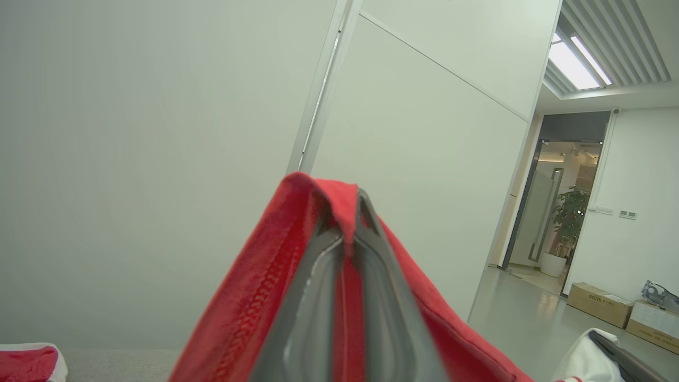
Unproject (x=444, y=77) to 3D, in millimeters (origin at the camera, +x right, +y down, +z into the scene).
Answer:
(347, -349, 854)

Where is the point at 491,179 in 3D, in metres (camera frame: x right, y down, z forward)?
(0.612, -0.016, 1.039)

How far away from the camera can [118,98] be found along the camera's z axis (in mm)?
497

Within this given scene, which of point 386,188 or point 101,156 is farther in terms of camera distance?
point 386,188

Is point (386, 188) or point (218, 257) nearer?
point (218, 257)

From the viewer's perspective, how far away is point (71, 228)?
50.7 centimetres

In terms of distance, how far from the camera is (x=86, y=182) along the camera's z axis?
0.502 m

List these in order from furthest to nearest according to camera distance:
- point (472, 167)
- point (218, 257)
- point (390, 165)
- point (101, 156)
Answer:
point (472, 167) > point (390, 165) > point (218, 257) > point (101, 156)

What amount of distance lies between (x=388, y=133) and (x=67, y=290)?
34.25 inches

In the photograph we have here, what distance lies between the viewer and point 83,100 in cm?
47.0

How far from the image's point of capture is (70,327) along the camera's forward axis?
0.529 meters

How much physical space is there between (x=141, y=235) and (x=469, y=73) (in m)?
1.069

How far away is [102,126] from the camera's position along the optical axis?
19.45 inches

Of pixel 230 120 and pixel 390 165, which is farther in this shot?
pixel 390 165

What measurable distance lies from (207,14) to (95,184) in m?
0.419

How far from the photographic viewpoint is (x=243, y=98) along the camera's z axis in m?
0.604

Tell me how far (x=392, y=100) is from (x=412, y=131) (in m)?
0.127

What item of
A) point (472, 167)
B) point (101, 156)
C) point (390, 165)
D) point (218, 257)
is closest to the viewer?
point (101, 156)

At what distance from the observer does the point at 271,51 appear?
609mm

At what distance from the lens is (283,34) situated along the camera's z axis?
2.010 ft

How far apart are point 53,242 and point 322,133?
632 mm

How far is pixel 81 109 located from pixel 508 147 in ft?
4.329

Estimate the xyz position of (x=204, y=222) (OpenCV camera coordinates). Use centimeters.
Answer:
(-32.1, 9.3, 61.6)
